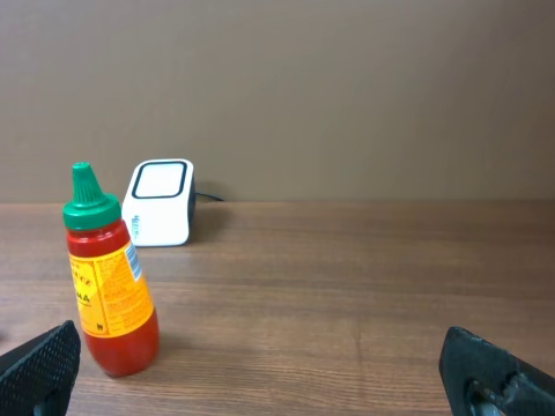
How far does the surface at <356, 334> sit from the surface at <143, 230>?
30.6 centimetres.
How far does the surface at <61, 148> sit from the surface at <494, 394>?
69.7 centimetres.
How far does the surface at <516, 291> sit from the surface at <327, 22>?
41.3 centimetres.
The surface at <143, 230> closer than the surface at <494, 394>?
No.
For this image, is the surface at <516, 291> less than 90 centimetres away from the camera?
Yes.
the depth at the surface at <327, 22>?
52.6 centimetres.
